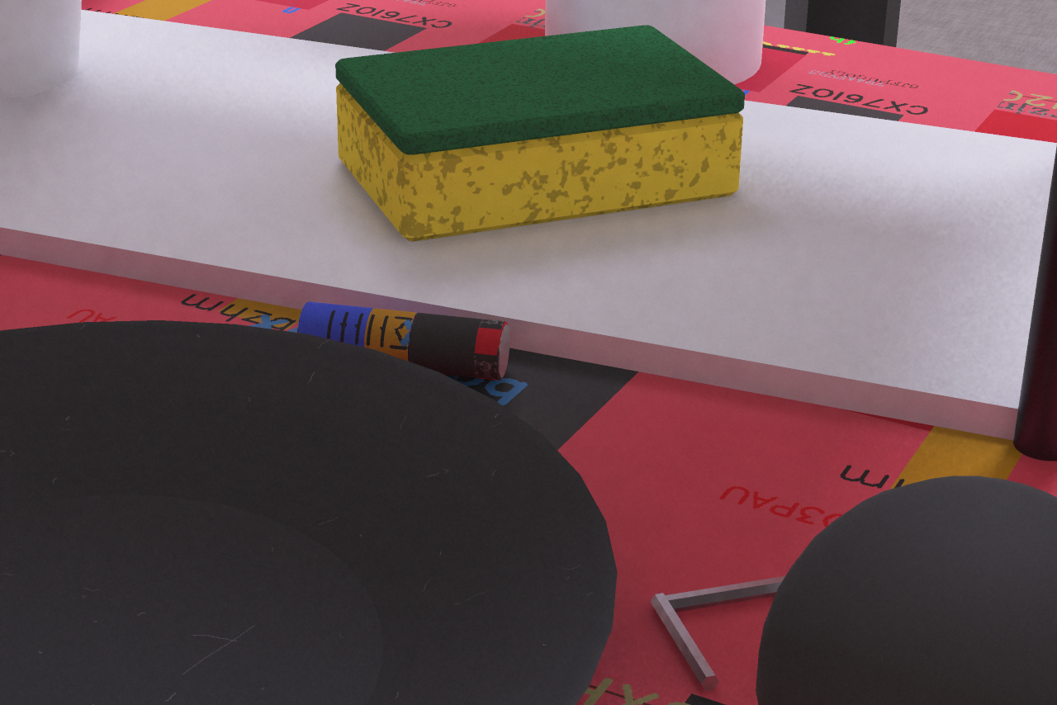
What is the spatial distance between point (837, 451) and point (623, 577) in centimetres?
7.3

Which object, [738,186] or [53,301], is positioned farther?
[738,186]

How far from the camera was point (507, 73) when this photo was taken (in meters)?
0.553

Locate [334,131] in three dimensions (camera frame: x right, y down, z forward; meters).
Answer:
(-0.059, -0.067, 0.597)

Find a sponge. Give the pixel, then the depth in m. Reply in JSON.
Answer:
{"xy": [537, 130], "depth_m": 0.522}

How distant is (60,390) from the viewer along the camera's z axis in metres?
0.433

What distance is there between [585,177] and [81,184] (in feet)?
0.474

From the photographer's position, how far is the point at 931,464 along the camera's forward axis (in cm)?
44.1

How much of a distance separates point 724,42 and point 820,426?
232mm

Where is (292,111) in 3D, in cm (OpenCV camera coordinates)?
(-7.4, -7.5, 61.2)

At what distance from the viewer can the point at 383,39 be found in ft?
2.305

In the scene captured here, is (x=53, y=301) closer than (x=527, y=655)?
No

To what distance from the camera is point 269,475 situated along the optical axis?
418mm

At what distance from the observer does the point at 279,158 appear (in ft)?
1.893

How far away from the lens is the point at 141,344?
44.1 cm

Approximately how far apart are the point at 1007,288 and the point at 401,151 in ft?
0.528

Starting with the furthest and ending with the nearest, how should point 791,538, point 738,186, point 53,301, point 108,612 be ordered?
point 738,186 > point 53,301 > point 791,538 > point 108,612

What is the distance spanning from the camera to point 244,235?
20.77 inches
